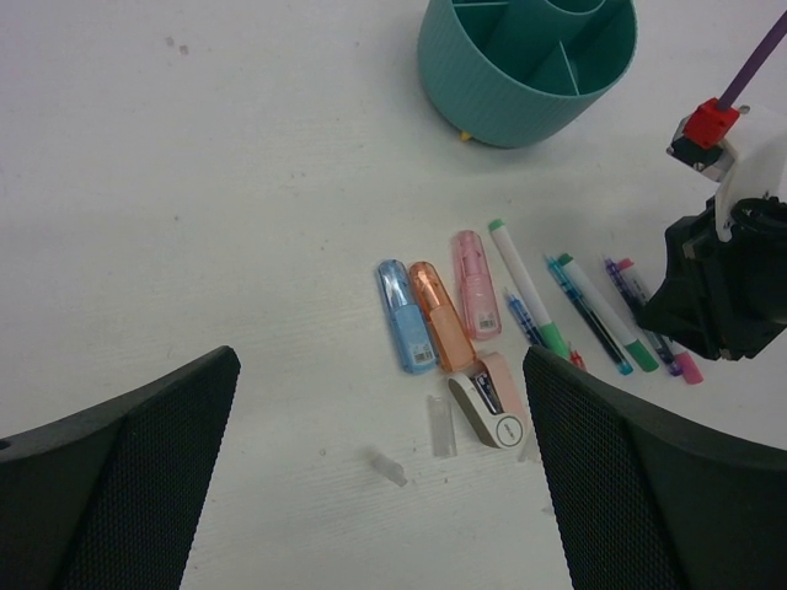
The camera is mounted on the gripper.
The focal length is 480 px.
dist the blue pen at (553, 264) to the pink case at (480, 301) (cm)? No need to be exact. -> 8
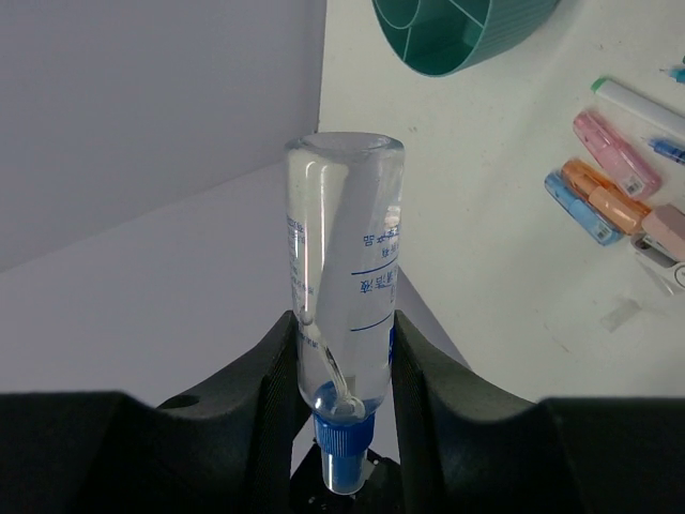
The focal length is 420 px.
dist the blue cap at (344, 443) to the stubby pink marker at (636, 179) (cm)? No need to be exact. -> 32
